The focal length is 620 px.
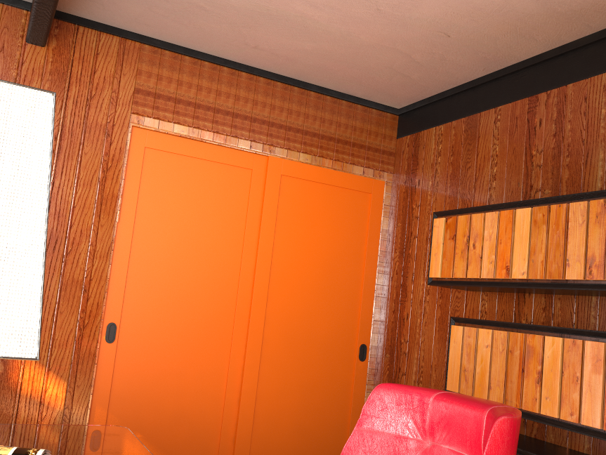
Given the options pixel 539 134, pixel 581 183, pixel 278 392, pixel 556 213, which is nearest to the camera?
pixel 556 213

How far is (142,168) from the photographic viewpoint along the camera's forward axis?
3.50m

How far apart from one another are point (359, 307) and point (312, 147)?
108 cm

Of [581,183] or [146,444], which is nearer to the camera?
[581,183]

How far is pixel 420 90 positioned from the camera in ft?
12.8

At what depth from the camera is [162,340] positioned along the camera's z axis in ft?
11.5

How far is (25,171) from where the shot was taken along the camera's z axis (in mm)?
627

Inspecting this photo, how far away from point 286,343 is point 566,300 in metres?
1.66

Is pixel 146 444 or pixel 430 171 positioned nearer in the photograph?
pixel 146 444

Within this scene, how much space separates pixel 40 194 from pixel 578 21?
282 cm

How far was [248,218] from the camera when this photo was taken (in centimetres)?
377

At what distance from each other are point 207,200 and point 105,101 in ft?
2.59

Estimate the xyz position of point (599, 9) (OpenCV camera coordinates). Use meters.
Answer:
(1.28, -0.94, 2.71)

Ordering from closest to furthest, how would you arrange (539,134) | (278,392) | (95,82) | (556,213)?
(556,213), (539,134), (95,82), (278,392)

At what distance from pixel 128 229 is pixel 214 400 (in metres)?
1.11

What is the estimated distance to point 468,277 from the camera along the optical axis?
2984 millimetres

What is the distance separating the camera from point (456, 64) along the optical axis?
3435 mm

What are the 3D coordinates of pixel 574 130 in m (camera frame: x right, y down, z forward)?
(1.28, -0.46, 2.96)

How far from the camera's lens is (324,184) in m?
4.01

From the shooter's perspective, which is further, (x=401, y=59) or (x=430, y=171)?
(x=430, y=171)

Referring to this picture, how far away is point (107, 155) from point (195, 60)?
776mm

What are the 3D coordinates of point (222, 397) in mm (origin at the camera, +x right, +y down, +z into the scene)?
(-469, 994, 3639)

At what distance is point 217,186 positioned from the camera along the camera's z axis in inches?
146
